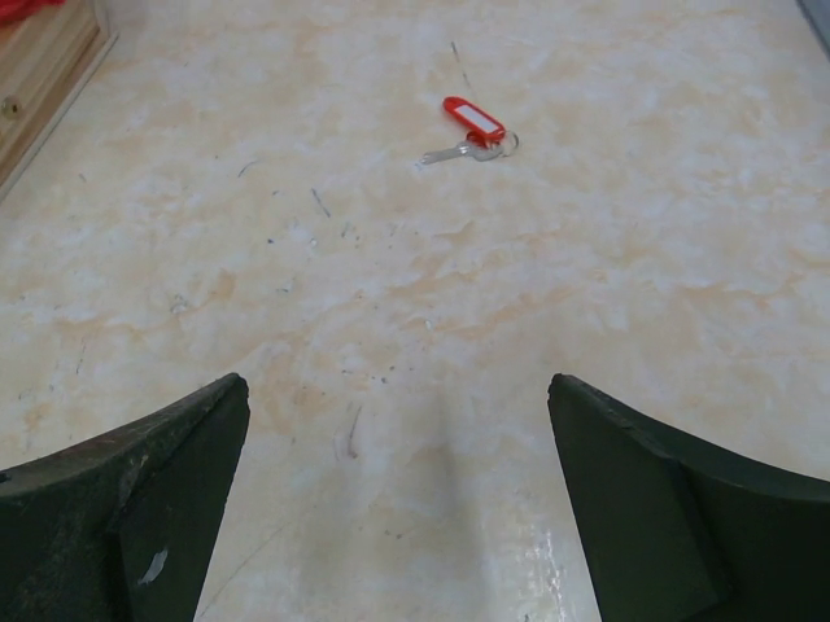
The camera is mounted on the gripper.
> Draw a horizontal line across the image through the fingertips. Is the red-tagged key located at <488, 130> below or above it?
Above
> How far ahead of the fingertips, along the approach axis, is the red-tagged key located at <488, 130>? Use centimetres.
Around 22.3 centimetres
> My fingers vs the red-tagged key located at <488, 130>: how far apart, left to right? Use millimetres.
Right by 52 millimetres
